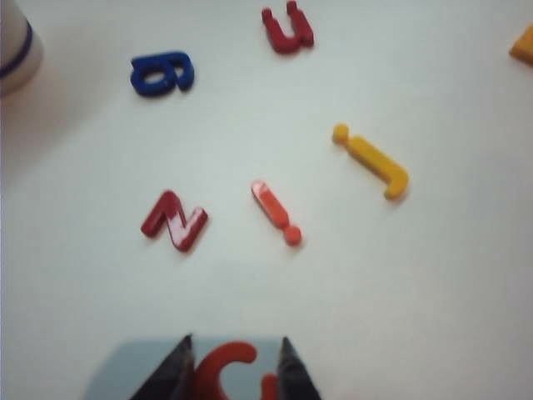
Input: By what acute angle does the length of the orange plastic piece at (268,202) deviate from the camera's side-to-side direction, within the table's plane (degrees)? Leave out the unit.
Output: 57
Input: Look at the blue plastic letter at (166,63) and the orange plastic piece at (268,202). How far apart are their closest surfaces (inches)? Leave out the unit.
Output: 2.6
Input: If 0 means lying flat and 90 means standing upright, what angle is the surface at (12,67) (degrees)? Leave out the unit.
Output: 83
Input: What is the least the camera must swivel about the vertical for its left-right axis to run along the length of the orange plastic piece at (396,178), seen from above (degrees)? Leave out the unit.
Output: 55
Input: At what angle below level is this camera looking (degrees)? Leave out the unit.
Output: 67
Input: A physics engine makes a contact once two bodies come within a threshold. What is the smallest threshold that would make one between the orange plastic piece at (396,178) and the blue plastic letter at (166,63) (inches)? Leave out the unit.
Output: 3.0
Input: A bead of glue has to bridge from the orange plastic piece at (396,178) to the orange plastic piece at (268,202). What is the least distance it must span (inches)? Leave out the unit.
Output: 1.5
